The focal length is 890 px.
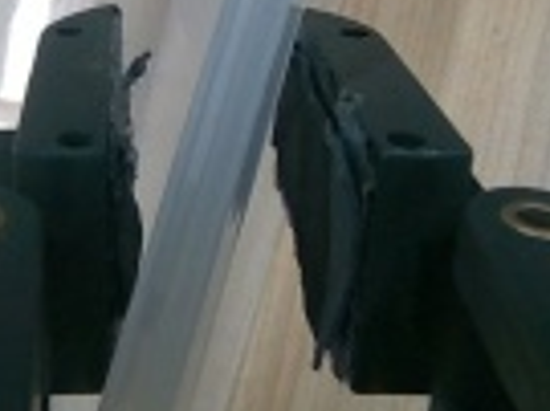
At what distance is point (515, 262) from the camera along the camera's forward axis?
2.90 inches

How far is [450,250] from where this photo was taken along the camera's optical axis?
0.083m

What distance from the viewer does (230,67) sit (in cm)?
8.5

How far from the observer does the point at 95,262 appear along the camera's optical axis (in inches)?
3.22

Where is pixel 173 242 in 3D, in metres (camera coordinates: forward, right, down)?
(0.084, -0.010, 0.003)

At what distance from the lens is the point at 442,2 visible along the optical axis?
17.7 cm

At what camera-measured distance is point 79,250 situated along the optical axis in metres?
0.081

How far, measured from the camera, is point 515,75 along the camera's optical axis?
0.174 meters

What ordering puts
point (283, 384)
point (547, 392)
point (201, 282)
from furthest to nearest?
point (283, 384) → point (201, 282) → point (547, 392)

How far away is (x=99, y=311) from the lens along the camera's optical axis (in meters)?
0.083

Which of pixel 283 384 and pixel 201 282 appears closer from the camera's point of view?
pixel 201 282

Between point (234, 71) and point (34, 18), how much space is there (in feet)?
0.360

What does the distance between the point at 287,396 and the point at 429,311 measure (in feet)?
0.272

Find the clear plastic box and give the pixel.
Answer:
(238, 115)

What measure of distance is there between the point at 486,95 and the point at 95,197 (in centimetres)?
11.0

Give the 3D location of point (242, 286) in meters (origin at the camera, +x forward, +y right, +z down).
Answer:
(0.167, -0.007, 0.015)

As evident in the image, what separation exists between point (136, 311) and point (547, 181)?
10.7cm
